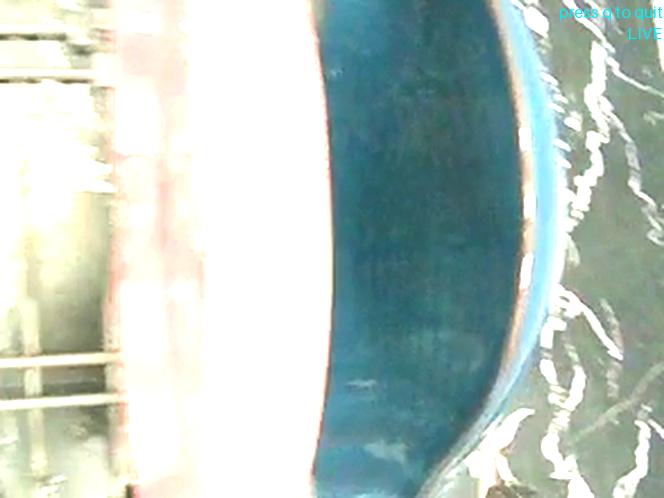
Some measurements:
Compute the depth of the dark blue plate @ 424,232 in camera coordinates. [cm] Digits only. 27.4
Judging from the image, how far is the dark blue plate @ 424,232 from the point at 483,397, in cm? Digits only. 5.4
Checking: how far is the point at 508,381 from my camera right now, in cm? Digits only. 23.6
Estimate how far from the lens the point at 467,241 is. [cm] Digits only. 25.0
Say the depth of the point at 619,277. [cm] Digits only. 42.2
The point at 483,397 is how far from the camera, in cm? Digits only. 24.0
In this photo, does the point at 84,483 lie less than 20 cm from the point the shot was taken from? no
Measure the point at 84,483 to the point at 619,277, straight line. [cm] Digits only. 23.3
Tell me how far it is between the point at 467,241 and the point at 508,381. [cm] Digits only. 3.7
